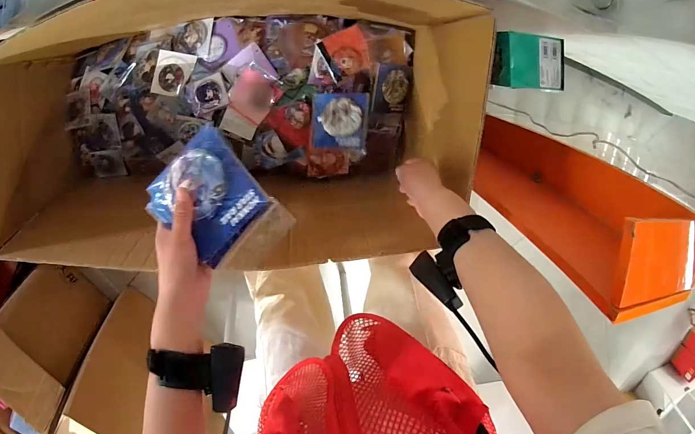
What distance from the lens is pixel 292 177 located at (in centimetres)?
74.7

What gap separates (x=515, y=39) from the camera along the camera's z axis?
429 millimetres

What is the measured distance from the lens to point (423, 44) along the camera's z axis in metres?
0.63

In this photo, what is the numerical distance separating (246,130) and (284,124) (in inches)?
3.10

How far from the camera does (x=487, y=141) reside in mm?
764

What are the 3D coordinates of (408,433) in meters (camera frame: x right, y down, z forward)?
(0.047, 0.173, 0.239)

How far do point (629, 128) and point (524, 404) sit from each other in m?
1.40

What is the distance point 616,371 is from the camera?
1805mm

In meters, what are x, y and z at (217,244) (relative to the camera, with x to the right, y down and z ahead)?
(-0.127, 0.024, 0.327)

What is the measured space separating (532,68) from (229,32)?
539 mm

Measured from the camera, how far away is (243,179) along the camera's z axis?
0.32 meters

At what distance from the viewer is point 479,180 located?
73.7 cm

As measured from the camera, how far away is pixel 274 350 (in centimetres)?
56.7

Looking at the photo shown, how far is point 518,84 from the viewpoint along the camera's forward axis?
464 mm

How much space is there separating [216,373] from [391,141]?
577 millimetres

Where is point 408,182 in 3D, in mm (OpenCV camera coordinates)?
(76, -44, 435)

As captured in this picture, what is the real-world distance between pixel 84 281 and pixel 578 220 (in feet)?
4.87
